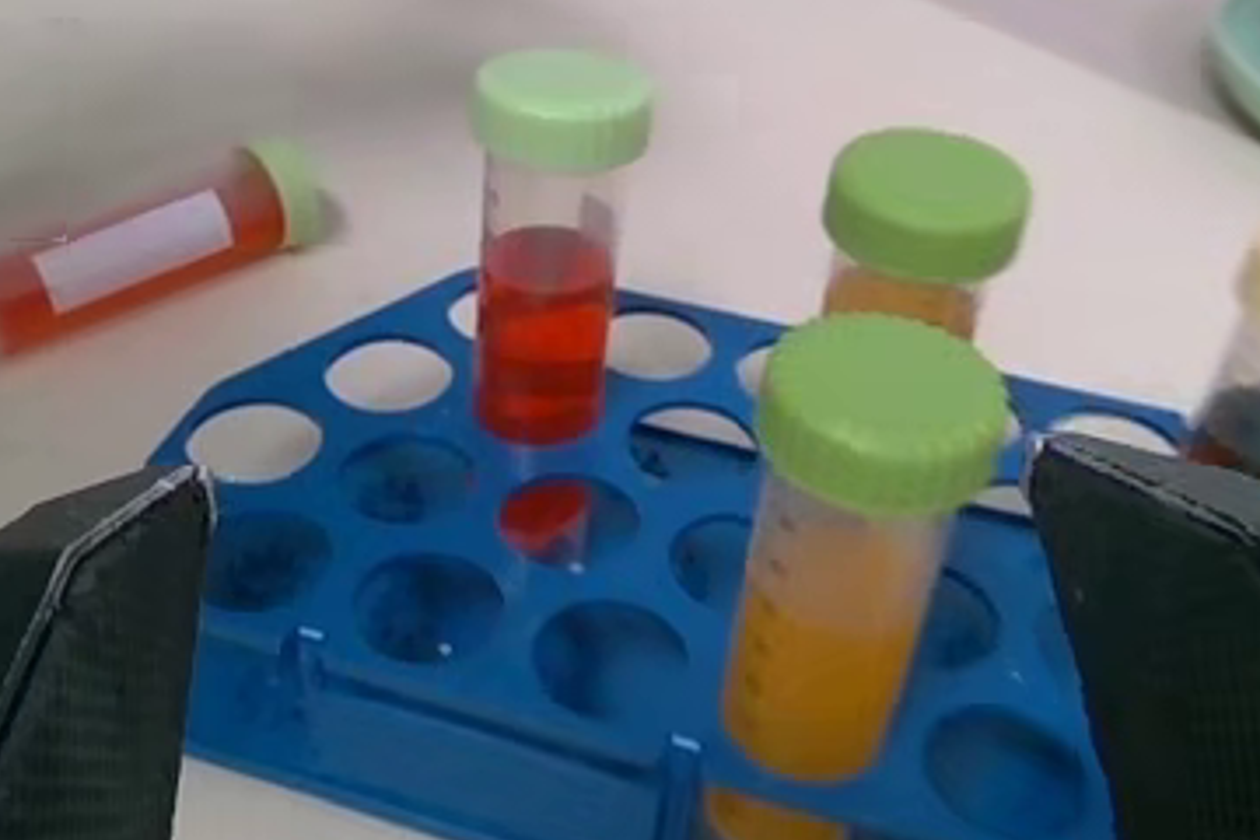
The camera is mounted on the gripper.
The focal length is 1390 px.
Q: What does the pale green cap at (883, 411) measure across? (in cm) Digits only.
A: 3.2
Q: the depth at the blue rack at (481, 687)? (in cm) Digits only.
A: 23.6
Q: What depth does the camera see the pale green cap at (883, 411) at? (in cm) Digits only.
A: 18.4
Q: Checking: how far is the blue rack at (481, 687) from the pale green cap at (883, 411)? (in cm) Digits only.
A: 8.9
